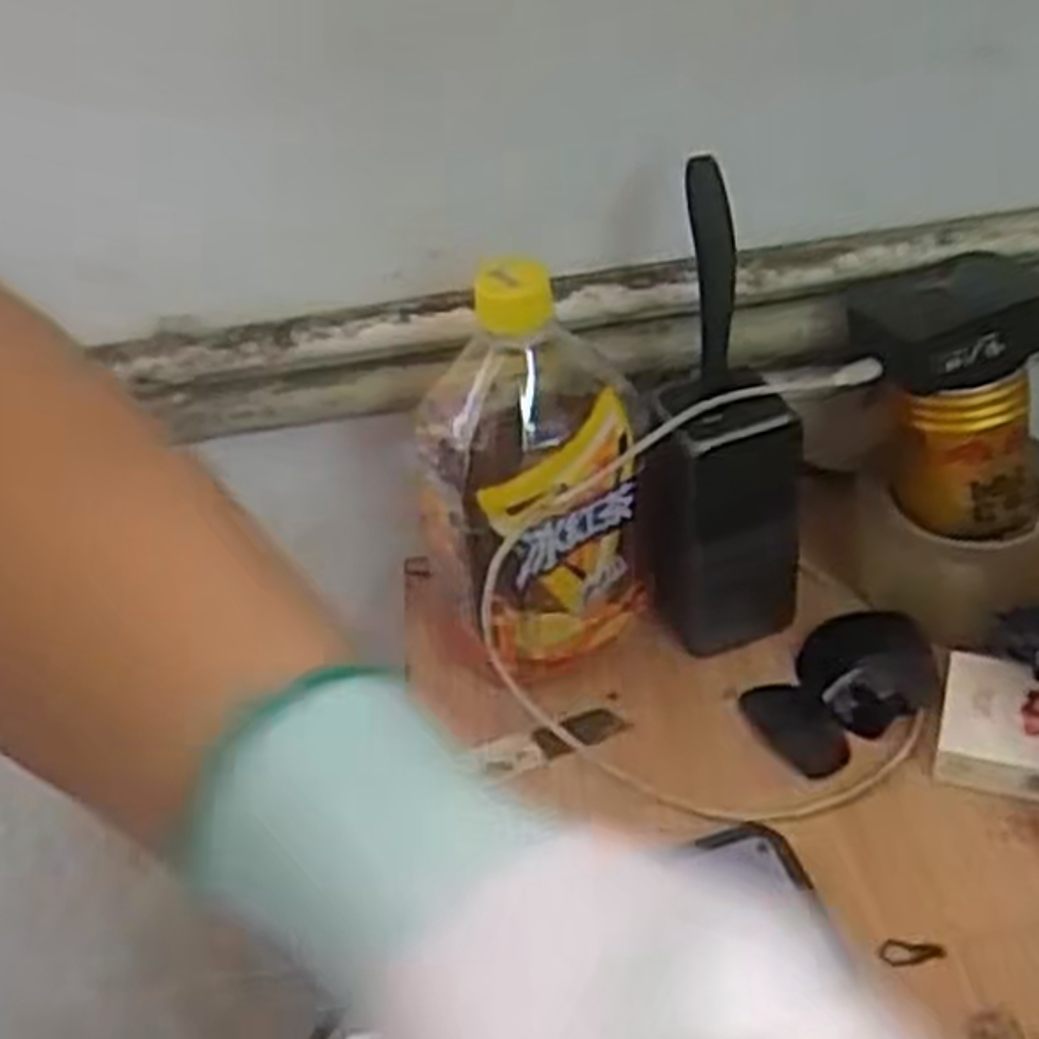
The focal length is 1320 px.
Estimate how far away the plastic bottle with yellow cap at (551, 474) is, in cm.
57.4
